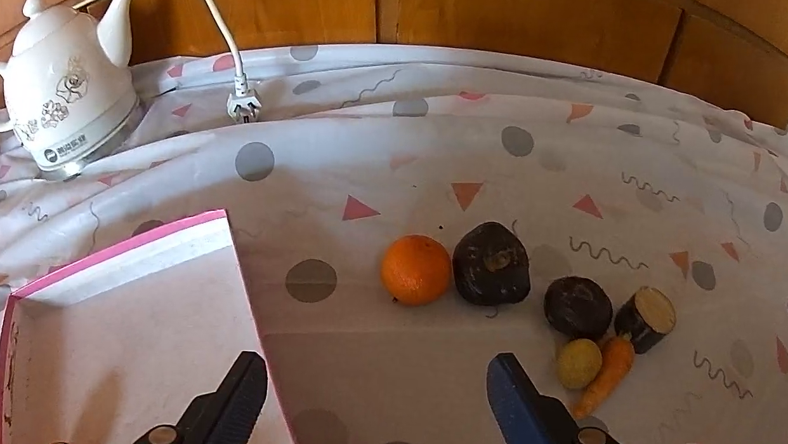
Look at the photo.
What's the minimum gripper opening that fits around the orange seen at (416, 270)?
0.039 metres or so.
